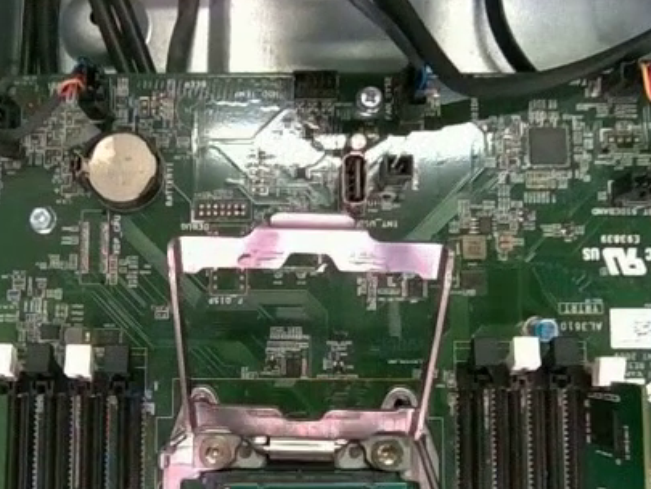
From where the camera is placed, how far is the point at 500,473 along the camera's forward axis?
0.173 meters

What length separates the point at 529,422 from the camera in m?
0.175

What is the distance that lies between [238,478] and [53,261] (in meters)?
0.082

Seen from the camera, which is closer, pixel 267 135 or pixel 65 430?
pixel 65 430

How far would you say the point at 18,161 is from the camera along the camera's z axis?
0.182 metres

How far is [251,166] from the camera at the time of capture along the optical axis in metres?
0.186

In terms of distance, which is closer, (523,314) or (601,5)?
(523,314)

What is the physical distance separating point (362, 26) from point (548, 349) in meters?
0.115

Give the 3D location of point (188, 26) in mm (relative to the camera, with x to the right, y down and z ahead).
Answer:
(-44, -70, 208)

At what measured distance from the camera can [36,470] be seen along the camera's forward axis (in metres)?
0.166

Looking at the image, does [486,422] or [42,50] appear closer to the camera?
[486,422]

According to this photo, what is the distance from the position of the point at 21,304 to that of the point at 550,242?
0.152 meters

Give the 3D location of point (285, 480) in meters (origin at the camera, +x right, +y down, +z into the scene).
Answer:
(-0.010, 0.058, 0.153)

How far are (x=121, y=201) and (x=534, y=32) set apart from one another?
0.458ft

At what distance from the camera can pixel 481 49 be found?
21.0 centimetres

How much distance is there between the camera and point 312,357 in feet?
0.584

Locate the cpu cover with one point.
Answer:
[307,254]

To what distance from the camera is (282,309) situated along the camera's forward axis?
0.180 m
